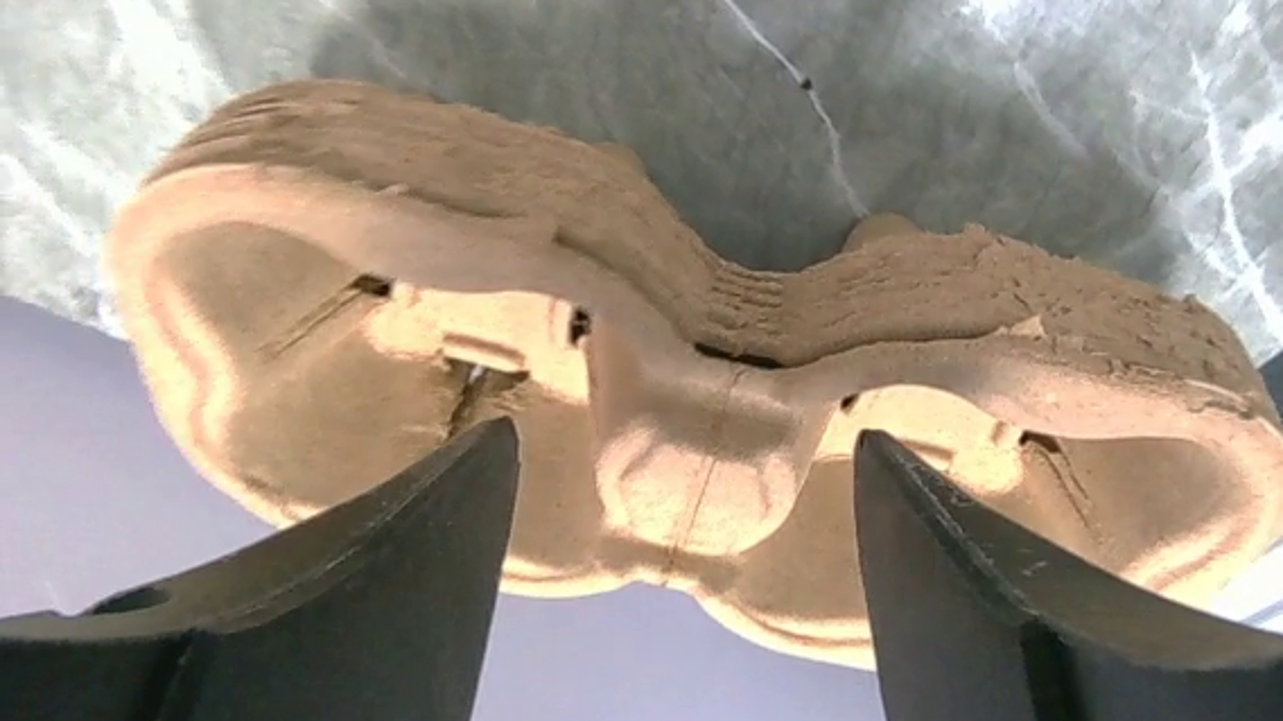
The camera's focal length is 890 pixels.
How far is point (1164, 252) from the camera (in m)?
0.20
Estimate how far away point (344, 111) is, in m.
0.14
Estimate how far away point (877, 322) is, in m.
0.15
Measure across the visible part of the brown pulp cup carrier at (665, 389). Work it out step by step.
True size ≈ 21.1 cm
Edges: (110, 259), (1278, 534)
Apparent size = √((1278 − 110)² + (534 − 259)²) = 1200 px
